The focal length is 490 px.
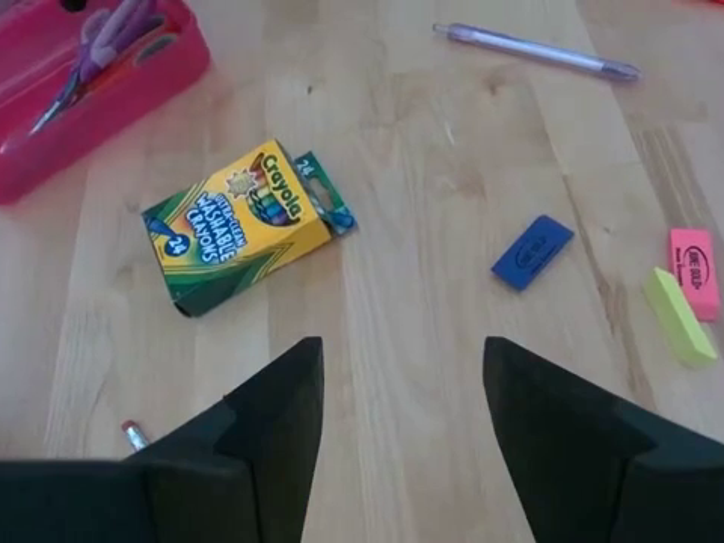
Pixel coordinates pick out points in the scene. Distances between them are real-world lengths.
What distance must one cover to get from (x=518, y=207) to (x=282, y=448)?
0.24 metres

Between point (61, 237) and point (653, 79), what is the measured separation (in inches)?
15.93

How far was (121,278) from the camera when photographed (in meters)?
0.31

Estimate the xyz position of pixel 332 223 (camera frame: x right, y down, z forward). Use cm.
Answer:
(-1.7, -2.8, 29.0)

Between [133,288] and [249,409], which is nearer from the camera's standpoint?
[249,409]

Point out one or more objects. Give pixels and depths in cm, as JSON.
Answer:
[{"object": "yellow-green eraser", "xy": [684, 315], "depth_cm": 22.7}, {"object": "crayon box", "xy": [245, 227], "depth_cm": 28.1}, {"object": "blue eraser", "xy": [533, 252], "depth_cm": 26.6}, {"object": "purple pen", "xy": [536, 52], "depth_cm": 32.6}, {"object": "pink eraser", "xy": [693, 272], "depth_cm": 24.6}]

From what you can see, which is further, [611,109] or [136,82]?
[136,82]

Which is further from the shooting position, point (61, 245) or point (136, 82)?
point (136, 82)

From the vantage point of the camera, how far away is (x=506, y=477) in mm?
228

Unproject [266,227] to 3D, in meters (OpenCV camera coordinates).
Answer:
(-0.054, -0.025, 0.278)

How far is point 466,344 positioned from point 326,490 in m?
0.10

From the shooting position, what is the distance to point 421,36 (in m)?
0.35

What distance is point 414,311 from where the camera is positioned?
269 millimetres

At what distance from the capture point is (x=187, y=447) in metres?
0.06

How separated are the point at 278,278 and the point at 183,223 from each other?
0.212 feet

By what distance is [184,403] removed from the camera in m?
0.27

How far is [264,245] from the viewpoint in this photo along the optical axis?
0.899ft

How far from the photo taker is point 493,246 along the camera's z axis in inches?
10.90
